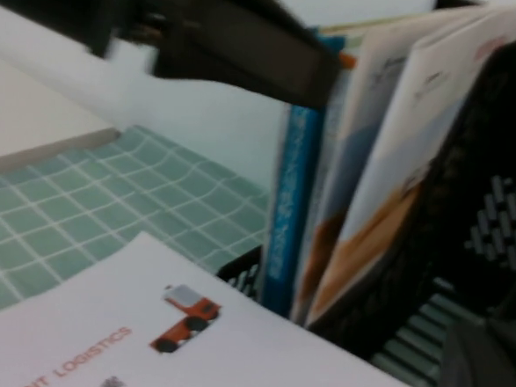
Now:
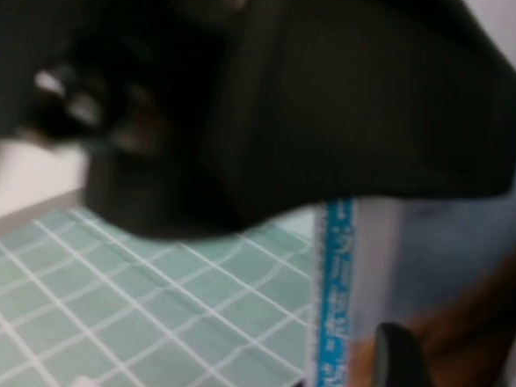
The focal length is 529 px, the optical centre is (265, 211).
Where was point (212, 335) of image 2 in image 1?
[196, 241]
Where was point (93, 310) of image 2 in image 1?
[113, 219]
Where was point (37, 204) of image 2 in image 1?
[62, 144]
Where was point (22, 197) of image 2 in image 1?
[50, 137]
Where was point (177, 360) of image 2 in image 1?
[172, 253]
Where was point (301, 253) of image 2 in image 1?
[258, 197]
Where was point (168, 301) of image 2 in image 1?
[165, 219]
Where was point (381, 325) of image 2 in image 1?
on the gripper
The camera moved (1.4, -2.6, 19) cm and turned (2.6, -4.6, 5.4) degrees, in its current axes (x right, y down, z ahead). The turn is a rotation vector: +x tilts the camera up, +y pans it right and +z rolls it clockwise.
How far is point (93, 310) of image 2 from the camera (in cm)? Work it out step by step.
In image 1: (113, 219)
Lens distortion: small
Without the rotation = (113, 219) rotated by (-2.6, 4.6, -5.4) degrees = (160, 255)
Parallax in x = 160 − 93 = 67 px
Pixels from centre = 160 − 265 = -105 px
Depth = (focal length × move right − pixels from centre × move ahead) ÷ parallax = (529 × 1.4 − (-105) × 19) ÷ 67 = (740.6 − (-1995)) ÷ 67 = 2735.6 ÷ 67 = 40.8 cm
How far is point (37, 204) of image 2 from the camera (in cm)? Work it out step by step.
In image 1: (62, 144)
Lens distortion: small
Without the rotation = (62, 144) rotated by (-2.6, 4.6, -5.4) degrees = (106, 187)
Parallax in x = 106 − 37 = 69 px
Pixels from centre = 106 − 265 = -159 px
Depth = (focal length × move right − pixels from centre × move ahead) ÷ parallax = (529 × 1.4 − (-159) × 19) ÷ 69 = (740.6 − (-3021)) ÷ 69 = 3761.6 ÷ 69 = 54.5 cm
